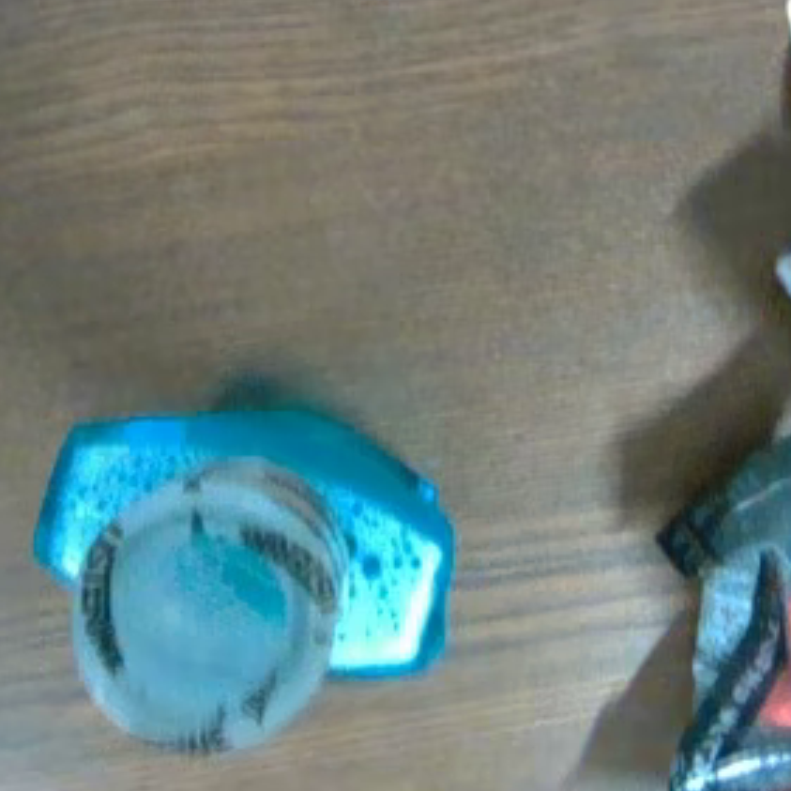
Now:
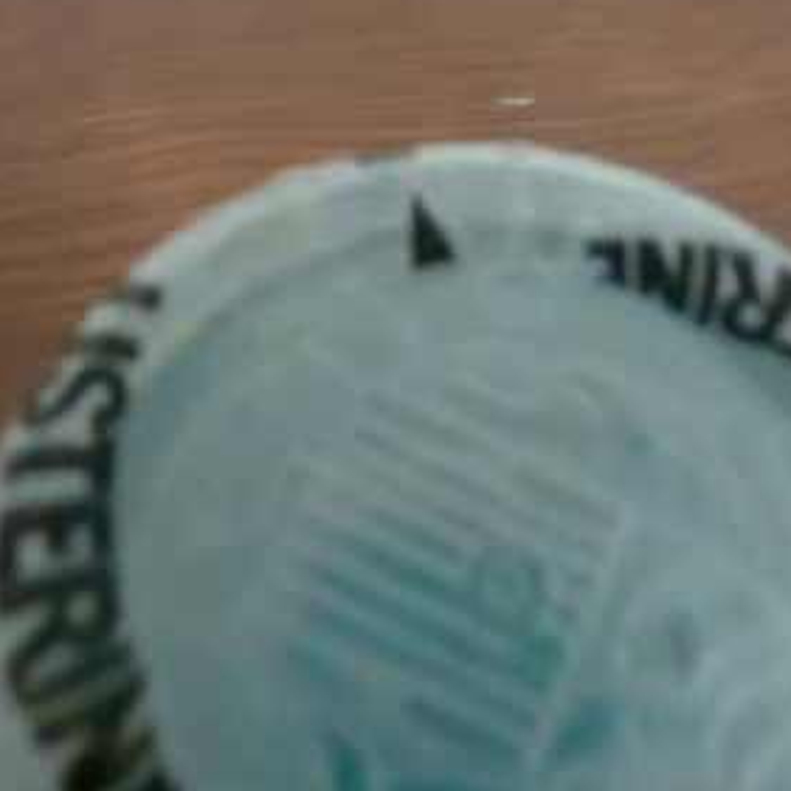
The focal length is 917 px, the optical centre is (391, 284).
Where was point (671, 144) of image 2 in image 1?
[507, 22]
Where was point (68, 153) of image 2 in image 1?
[17, 44]
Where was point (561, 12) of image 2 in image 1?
out of view
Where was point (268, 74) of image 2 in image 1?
out of view
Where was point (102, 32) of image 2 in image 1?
out of view
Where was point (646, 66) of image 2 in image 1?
out of view
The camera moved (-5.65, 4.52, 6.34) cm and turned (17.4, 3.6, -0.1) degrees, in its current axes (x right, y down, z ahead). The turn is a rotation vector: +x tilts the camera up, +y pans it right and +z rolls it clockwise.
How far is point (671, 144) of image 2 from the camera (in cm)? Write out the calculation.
In image 1: (507, 22)
Lens distortion: small
Corrected for the turn = (507, 22) rotated by (-17.4, -3.6, 0.1) degrees = (445, 308)
Disparity in x = 445 − 671 = -226 px
Pixels from centre = 445 − 391 = 54 px
Depth = (focal length × move right − pixels from centre × move ahead) / disparity = (917 × (-5.65) − 54 × 6.34) / (-226) = (-5181.05 − 342.36) / (-226) = -5523.41 / (-226) = 24.4 cm
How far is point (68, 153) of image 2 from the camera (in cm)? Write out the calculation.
In image 1: (17, 44)
Lens distortion: small
Corrected for the turn = (17, 44) rotated by (-17.4, -3.6, 0.1) degrees = (-39, 325)
Disparity in y = 325 − 153 = 172 px
Pixels from centre = 325 − 284 = 41 px
Depth = (focal length × move down − pixels from centre × move ahead) / disparity = (917 × 4.52 − 41 × 6.34) / 172 = (4144.84 − 259.94) / 172 = 3884.9 / 172 = 22.6 cm
